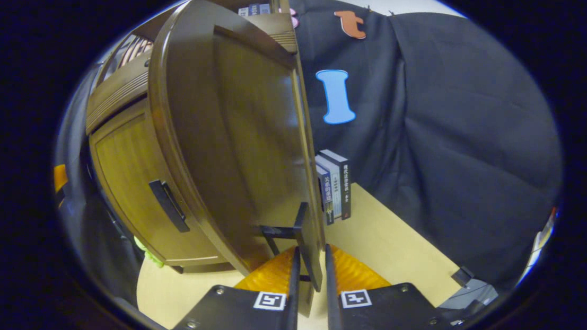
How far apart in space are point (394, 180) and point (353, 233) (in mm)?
624

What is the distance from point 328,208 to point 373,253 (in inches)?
9.34

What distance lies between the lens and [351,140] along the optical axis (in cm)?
78.8

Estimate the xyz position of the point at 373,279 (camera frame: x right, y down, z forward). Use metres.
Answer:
(0.046, 0.078, 0.071)

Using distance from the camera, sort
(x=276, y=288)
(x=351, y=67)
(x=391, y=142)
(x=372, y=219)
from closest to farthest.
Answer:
(x=276, y=288) → (x=372, y=219) → (x=351, y=67) → (x=391, y=142)

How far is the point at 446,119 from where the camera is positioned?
528mm

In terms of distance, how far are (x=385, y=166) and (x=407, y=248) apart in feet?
1.969

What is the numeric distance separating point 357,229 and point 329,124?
52.1 cm

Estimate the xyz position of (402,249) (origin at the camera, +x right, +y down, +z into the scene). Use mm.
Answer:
(347, 307, 396)

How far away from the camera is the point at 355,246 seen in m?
0.466

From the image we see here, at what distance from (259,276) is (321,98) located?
0.747m

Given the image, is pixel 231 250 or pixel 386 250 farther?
pixel 386 250

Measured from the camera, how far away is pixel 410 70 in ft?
2.121

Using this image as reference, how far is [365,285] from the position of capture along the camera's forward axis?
0.066m

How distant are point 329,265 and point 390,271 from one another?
0.439 meters

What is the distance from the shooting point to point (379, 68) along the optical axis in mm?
684

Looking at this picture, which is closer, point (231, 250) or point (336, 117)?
point (231, 250)

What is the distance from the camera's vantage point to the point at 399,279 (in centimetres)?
29.6

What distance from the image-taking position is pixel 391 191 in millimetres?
960

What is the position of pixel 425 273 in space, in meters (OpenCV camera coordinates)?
(0.373, 0.350, 0.277)

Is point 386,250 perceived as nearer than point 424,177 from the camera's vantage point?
Yes

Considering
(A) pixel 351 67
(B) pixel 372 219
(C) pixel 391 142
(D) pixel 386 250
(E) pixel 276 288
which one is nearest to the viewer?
(E) pixel 276 288

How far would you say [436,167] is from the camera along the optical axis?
25.47 inches
